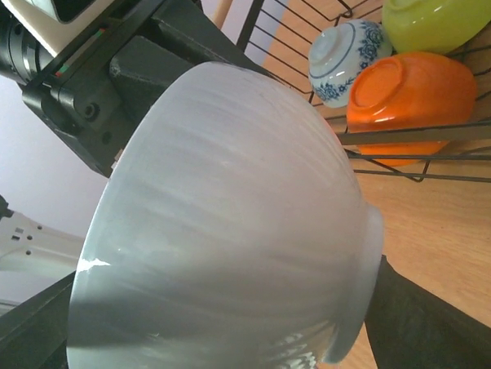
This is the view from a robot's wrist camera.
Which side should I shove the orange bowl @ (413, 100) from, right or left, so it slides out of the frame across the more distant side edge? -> right
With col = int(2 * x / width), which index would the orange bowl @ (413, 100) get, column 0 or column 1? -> column 1
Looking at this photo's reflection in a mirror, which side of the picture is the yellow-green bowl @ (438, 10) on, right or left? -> left
